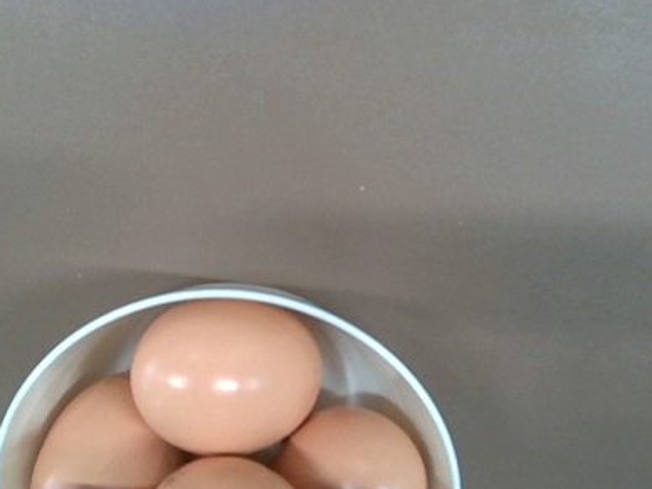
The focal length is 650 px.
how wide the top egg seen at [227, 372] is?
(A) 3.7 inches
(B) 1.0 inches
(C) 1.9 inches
C
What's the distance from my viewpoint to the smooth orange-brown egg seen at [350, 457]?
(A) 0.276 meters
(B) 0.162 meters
B
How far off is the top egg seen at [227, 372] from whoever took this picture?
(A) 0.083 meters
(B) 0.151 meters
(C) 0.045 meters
B
